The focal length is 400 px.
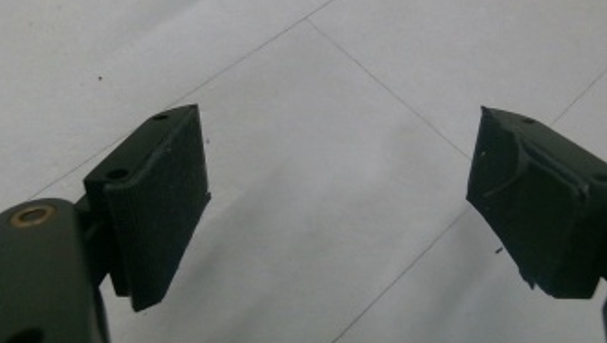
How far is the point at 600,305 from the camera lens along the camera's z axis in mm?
108

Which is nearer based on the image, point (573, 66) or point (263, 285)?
point (263, 285)

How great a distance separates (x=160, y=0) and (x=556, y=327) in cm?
17.5

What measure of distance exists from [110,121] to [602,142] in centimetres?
16.4

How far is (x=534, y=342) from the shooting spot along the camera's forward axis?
0.343ft

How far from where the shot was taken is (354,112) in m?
0.135

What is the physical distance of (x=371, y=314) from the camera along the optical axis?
108 mm

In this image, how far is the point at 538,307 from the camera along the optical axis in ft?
0.356

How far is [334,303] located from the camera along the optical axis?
0.109 m

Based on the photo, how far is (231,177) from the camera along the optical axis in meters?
0.126

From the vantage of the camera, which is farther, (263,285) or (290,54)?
(290,54)

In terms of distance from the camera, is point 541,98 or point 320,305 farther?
point 541,98

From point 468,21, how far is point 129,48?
0.129 metres

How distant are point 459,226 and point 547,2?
10.3 centimetres

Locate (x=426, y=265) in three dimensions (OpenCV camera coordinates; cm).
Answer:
(3.5, 2.7, 11.3)

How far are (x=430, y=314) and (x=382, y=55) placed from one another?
3.53 inches

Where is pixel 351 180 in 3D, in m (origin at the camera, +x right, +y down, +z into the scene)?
(0.015, 0.003, 0.125)

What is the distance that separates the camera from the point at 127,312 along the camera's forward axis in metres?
0.110

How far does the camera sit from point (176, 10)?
15.6cm

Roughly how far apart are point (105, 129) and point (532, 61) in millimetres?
152

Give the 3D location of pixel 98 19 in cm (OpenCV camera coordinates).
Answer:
(-7.9, -5.9, 15.4)
